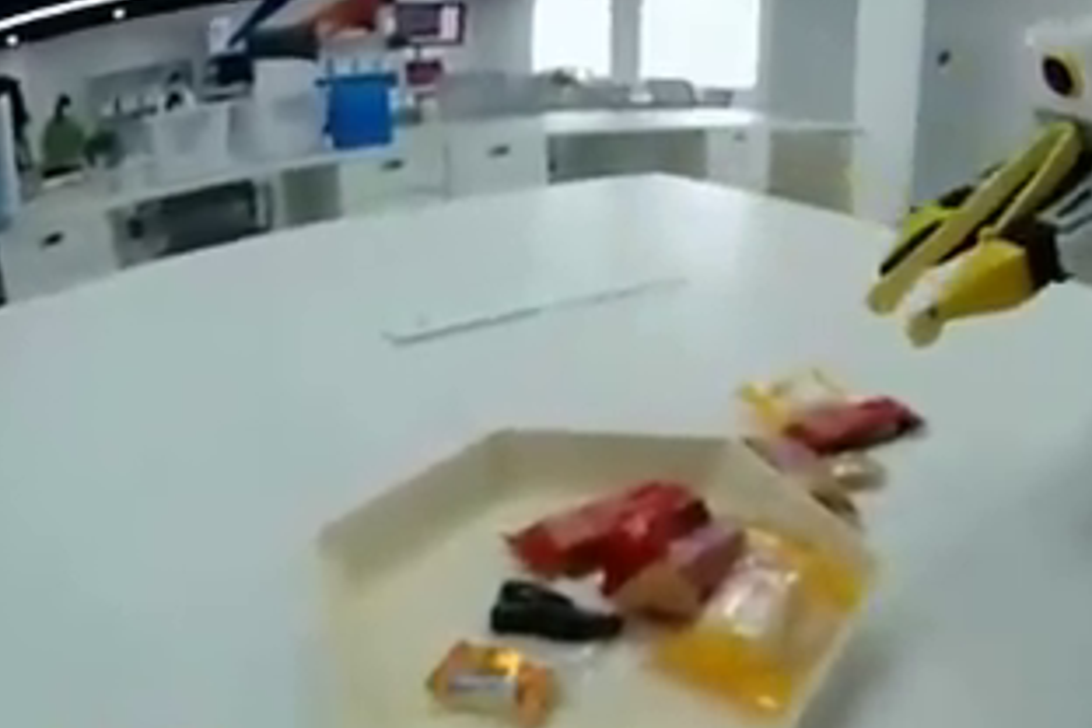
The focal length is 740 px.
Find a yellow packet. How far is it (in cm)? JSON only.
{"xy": [764, 631], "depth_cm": 24.6}
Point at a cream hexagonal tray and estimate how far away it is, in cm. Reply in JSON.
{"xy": [414, 561], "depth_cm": 30.4}
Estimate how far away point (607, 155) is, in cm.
340.0
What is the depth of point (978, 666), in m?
0.26
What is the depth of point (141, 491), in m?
0.36
